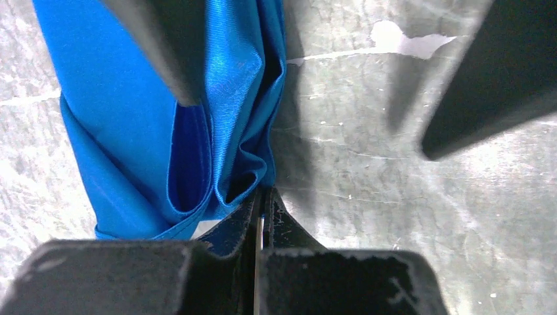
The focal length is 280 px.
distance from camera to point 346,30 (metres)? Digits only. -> 0.131
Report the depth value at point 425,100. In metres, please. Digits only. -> 0.129
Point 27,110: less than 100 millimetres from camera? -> no
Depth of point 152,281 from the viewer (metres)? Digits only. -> 0.031
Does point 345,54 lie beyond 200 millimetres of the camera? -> no
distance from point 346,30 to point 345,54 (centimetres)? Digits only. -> 1.1
